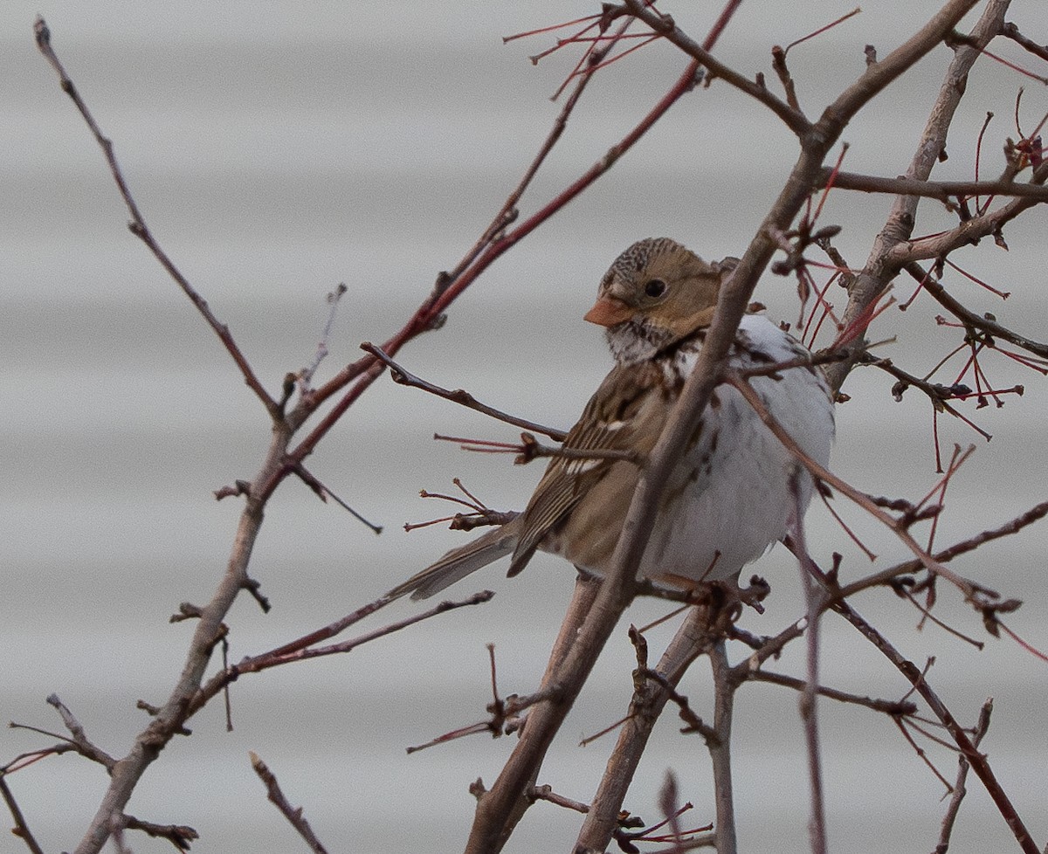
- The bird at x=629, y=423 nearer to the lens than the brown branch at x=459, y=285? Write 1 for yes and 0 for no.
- 0
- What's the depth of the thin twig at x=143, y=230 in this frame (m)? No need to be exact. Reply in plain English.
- Relative to the camera, the thin twig at x=143, y=230 sits at a depth of 0.47 m.
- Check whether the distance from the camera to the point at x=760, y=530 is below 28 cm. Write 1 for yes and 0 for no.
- 0
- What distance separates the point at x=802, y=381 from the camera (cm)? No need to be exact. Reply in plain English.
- The point at x=802, y=381 lies at roughly 64 cm from the camera.
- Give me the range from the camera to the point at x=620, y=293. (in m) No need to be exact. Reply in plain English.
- From where the picture was taken, the point at x=620, y=293 is about 0.68 m away.
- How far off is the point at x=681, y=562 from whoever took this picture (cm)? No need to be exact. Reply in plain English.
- The point at x=681, y=562 has a depth from the camera of 66 cm.
